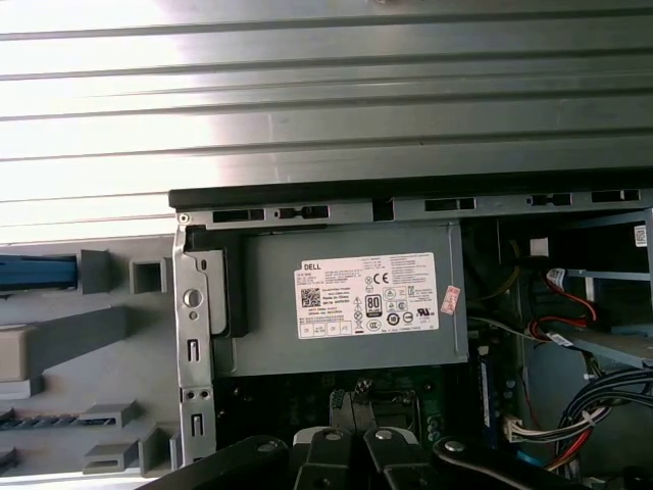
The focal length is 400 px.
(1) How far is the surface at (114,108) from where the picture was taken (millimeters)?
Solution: 376 mm
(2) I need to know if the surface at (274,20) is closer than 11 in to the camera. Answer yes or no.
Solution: No
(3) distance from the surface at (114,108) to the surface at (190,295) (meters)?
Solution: 0.265 m
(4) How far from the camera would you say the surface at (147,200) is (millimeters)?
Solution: 375 mm
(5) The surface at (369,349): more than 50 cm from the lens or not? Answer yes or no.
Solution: No
